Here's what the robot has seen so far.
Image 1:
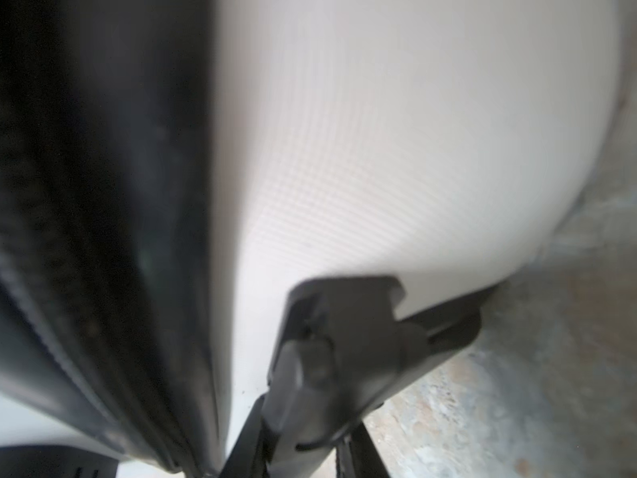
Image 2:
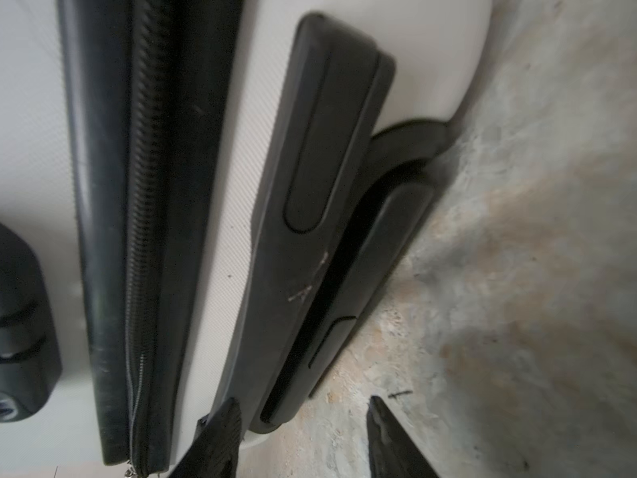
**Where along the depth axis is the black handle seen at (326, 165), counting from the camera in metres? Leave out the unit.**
0.070

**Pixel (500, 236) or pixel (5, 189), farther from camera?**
pixel (500, 236)

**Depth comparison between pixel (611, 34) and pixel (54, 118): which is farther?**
pixel (611, 34)

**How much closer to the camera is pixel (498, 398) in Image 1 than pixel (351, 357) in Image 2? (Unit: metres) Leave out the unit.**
0.065

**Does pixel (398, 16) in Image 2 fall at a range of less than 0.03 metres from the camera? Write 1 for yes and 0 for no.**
0

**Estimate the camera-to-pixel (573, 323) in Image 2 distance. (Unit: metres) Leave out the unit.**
0.075

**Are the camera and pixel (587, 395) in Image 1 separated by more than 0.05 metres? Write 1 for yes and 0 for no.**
1

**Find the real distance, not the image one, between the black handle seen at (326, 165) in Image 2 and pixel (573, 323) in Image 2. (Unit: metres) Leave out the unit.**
0.075

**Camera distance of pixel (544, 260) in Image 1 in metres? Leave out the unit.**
0.082

